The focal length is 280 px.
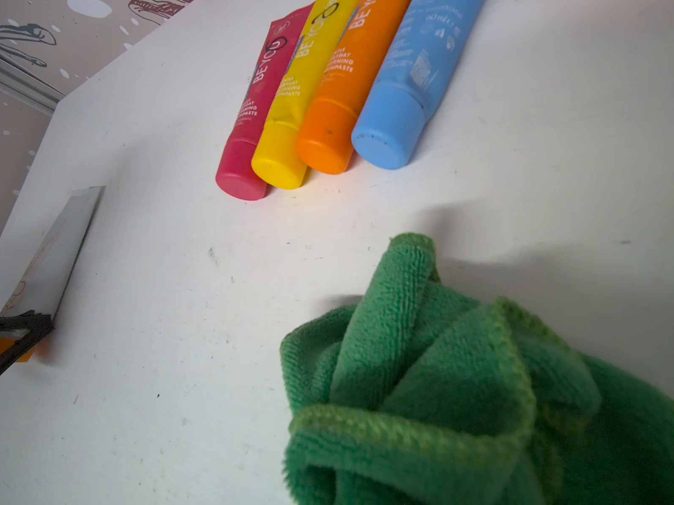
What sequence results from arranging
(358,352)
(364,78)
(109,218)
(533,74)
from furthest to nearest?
(109,218), (364,78), (533,74), (358,352)

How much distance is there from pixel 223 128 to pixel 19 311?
0.258 meters

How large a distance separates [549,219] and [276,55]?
0.565 feet

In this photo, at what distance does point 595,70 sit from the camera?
0.090 meters

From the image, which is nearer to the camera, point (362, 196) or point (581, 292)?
point (581, 292)

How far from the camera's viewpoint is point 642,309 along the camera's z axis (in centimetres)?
7.3

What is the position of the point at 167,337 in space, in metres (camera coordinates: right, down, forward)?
(-0.105, 0.049, 0.182)

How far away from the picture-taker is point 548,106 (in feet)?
0.311

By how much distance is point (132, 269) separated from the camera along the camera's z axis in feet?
0.735

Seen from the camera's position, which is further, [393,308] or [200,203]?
[200,203]

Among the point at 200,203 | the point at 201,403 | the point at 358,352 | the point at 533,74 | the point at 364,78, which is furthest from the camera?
the point at 200,203

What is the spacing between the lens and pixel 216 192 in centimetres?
18.9

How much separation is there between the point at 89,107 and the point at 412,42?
1.687 ft

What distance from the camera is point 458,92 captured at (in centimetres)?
11.6

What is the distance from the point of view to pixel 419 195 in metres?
0.113

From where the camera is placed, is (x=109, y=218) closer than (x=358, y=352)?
No

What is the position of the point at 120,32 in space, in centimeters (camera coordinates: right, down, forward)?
(-30.1, -28.7, 41.4)

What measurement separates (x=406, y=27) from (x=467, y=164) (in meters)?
0.064

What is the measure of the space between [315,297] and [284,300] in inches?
0.72

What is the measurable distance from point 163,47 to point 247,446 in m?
0.388

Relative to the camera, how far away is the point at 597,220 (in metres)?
0.082

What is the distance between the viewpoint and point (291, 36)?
178 mm

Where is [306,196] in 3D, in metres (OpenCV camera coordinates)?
(-0.015, -0.026, 0.144)
